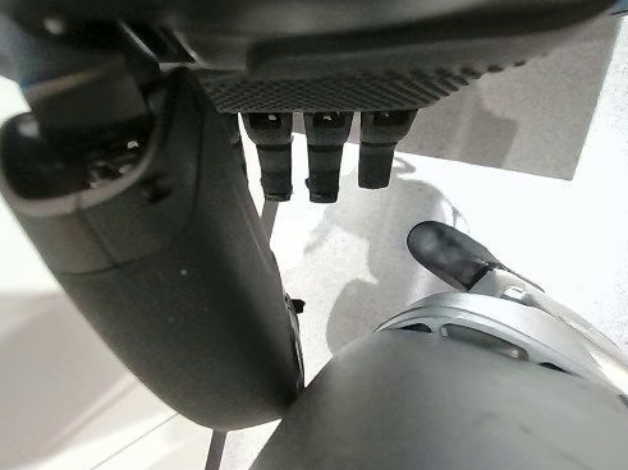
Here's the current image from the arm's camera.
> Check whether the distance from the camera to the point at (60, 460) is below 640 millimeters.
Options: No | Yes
Yes
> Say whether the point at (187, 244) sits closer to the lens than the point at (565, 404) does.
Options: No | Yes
Yes
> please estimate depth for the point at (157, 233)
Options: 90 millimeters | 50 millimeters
50 millimeters
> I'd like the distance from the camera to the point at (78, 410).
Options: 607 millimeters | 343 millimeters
343 millimeters
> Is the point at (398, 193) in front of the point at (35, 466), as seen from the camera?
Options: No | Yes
No
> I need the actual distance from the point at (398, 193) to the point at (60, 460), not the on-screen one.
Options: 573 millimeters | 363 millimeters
573 millimeters
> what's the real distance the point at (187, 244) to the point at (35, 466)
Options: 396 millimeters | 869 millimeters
396 millimeters
